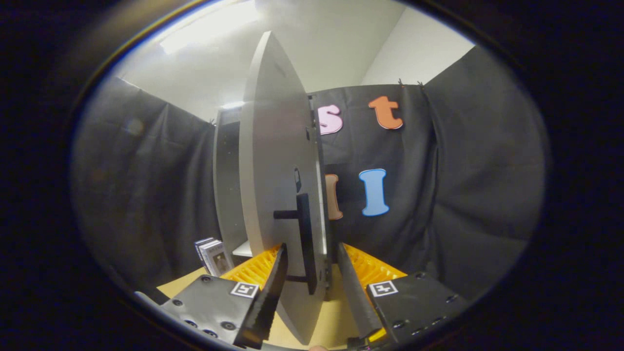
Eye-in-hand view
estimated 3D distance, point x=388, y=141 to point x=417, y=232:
65.6 cm
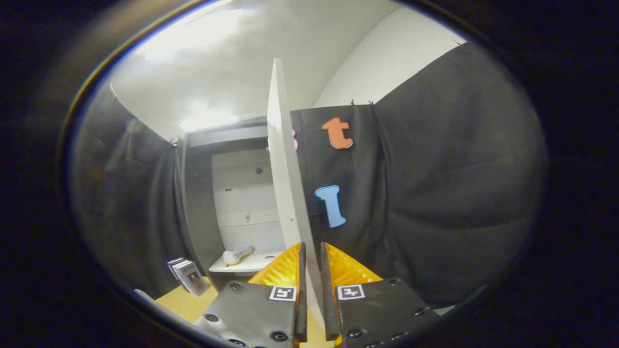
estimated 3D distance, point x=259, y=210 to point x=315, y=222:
38.3 cm
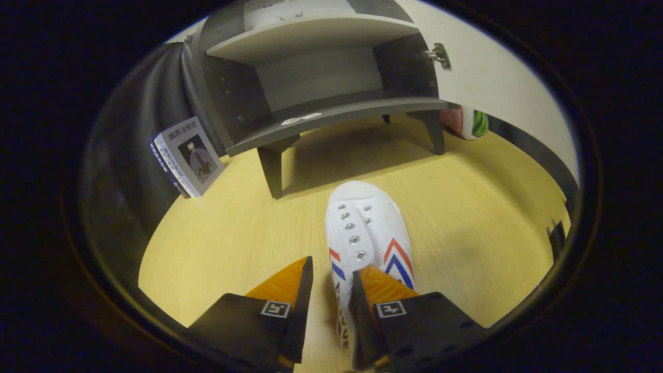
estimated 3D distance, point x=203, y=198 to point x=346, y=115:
41.0 cm
